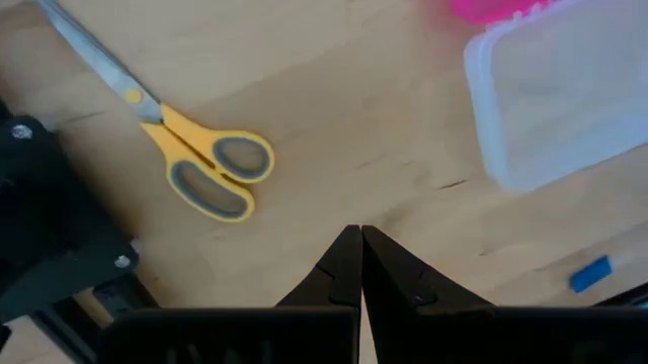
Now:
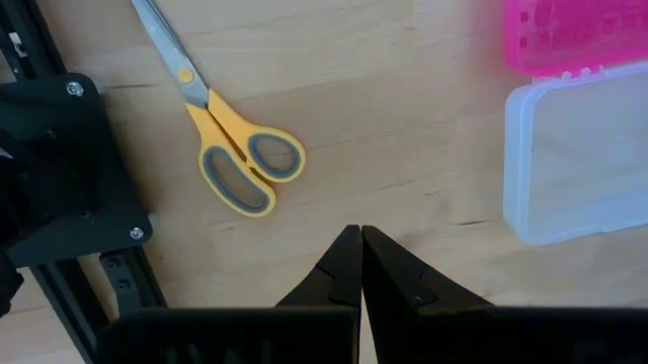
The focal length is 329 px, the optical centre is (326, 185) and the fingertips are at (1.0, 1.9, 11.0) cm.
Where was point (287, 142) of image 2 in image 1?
[251, 142]
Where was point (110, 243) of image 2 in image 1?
[99, 276]
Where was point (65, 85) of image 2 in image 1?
[10, 130]
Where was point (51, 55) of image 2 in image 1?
out of view
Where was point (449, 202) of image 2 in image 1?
[428, 168]
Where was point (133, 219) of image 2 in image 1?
[115, 249]
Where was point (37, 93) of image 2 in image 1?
out of view
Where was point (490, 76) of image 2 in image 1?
[442, 32]
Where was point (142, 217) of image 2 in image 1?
[124, 245]
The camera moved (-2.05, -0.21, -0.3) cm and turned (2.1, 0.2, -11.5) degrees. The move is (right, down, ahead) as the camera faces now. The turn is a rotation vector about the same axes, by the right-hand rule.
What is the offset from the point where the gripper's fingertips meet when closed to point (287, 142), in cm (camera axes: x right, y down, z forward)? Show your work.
Match in image 1: (251, 142)
Lens distortion: small
Without the rotation = (251, 142) rotated by (-2.1, -0.2, 11.5) degrees = (259, 140)
Shift in x = 259 - 287 = -28 px
Pixels from centre = 259 - 326 = -67 px
Depth = (focal length × move right - pixels from centre × move ahead) / shift = (329 × (-2.05) - (-67) × (-0.3)) / (-28) = (-674.45 - 20.1) / (-28) = -694.55 / (-28) = 24.8 cm
Right of the camera = (x - centre x) × depth / focal length = (287 - 326) × 24.8 / 329 = -2.9 cm
Down from the camera = (y - centre y) × depth / focal length = (142 - 185) × 24.8 / 329 = -3.2 cm
Offset = (right, down, depth) - fingertips = (-2.9, -3.2, 24.8) - (1.0, 1.9, 11.0) = (-3.9, -5.1, 13.8) cm
Would closing now pinch that exact spot? no
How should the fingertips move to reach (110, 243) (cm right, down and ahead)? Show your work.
Match in image 1: (99, 276)
Lens distortion: small
Without the rotation = (99, 276) rotated by (-2.1, -0.2, 11.5) degrees = (80, 241)
Shift in x = 80 - 110 = -30 px
Pixels from centre = 80 - 326 = -246 px
Depth = (focal length × move right - pixels from centre × move ahead) / shift = (329 × (-2.05) - (-246) × (-0.3)) / (-30) = (-674.45 - 73.8) / (-30) = -748.25 / (-30) = 24.9 cm
Right of the camera ≈ -16.6 cm
Down from the camera ≈ 4.4 cm
Offset = (right, down, depth) - fingertips = (-16.6, 4.4, 24.9) - (1.0, 1.9, 11.0) = (-17.6, 2.5, 13.9) cm
Would closing now pinch that exact spot? no
